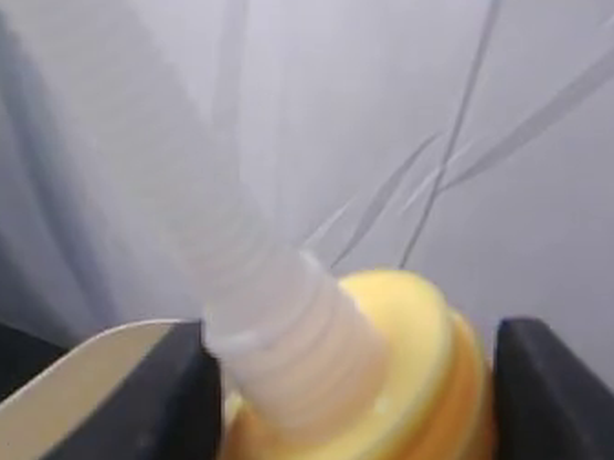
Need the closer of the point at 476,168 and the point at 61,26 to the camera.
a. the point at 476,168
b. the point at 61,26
b.
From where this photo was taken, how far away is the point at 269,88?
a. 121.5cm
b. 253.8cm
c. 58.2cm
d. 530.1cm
c.
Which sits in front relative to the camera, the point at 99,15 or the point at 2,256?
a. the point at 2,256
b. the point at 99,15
b.
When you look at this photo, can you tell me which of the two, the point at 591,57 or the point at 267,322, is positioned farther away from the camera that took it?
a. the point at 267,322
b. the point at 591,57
b.
